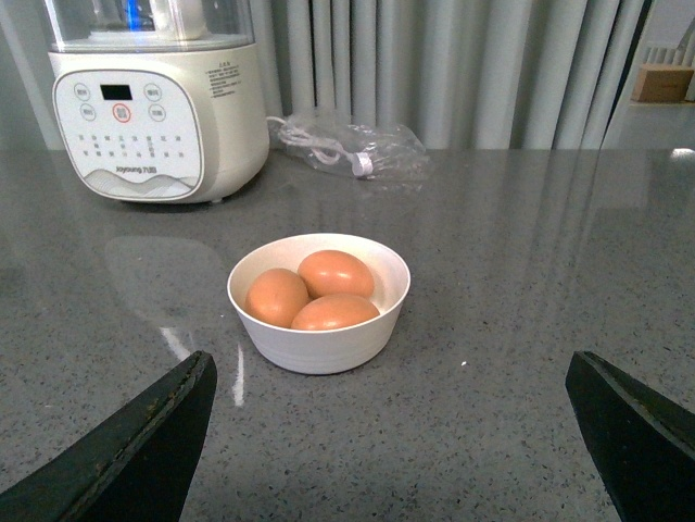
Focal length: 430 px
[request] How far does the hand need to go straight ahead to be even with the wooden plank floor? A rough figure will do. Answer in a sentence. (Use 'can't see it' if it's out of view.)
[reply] can't see it
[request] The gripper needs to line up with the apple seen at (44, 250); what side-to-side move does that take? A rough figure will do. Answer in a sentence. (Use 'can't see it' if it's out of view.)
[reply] can't see it
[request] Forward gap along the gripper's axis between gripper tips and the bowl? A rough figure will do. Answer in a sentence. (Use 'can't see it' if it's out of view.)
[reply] Along the tool axis, the bowl sits beyond the tool tip by 4 in.
